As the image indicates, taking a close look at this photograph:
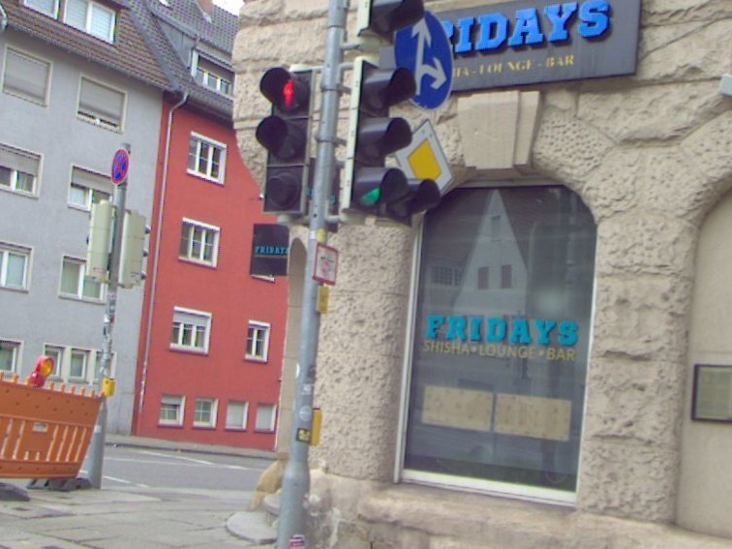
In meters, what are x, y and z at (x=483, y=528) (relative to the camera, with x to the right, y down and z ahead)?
(0.82, 1.69, 6.54)

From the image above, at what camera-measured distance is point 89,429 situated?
10350 mm

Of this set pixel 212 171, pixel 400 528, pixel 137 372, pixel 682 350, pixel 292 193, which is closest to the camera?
pixel 292 193

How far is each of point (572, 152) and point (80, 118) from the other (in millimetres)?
25626

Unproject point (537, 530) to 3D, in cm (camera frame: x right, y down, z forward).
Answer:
(116, 166, 636)

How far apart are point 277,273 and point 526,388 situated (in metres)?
3.27

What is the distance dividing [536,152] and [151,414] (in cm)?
2686

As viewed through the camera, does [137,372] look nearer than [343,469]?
No

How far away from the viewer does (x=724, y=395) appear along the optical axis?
6.13 meters

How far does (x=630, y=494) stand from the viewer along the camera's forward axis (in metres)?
6.15

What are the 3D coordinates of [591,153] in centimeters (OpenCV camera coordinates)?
(155, -79, 669)

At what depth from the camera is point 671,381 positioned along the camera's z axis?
6.20 metres

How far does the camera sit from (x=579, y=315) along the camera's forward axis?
22.6ft

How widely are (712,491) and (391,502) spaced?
87.1 inches

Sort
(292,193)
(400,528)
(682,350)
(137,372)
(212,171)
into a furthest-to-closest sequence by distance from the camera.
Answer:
(212,171) → (137,372) → (400,528) → (682,350) → (292,193)

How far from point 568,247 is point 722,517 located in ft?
6.87

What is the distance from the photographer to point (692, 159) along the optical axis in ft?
20.9

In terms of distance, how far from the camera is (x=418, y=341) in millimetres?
7459

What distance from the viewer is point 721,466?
610cm

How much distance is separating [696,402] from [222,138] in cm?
2990

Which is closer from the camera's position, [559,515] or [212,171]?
[559,515]

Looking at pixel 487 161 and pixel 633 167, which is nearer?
pixel 633 167

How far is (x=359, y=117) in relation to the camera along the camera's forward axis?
17.4 feet
